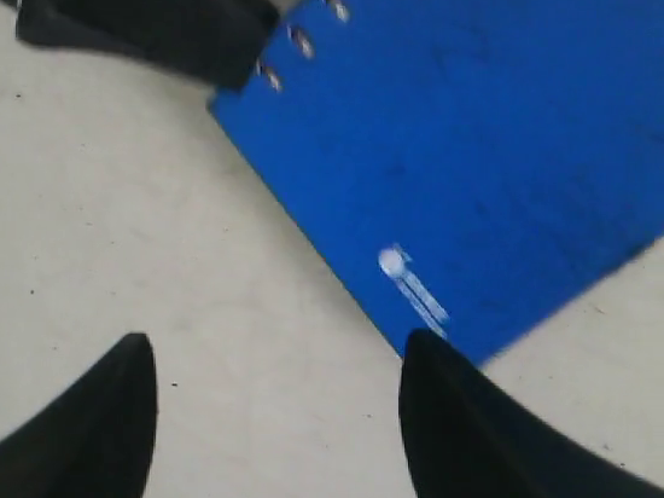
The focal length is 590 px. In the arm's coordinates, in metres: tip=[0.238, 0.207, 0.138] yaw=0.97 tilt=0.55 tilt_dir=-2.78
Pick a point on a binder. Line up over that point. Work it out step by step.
Binder: at (450, 113)
Going straight down, the gripper lands at: (396, 305)
Offset right in the picture ≈ 0.017 m
Offset up in the picture ≈ 0.062 m
Picture right, in the arm's axes = (cos(yaw), sin(yaw)) = (cos(0.97), sin(0.97)) = (0.565, 0.825)
Picture up, in the arm's axes = (-sin(yaw), cos(yaw)) = (-0.825, 0.565)
Move = offset right × picture right + offset up × picture up = 0.017 × (0.565, 0.825) + 0.062 × (-0.825, 0.565) = (-0.042, 0.049) m
New position = tip + move = (0.238, 0.207) + (-0.042, 0.049) = (0.196, 0.256) m
Distance to move = √((-0.042)² + 0.049²) = 0.065 m
Lined up to begin with (within 0.02 m)? 0.065 ≥ 0.02, so no
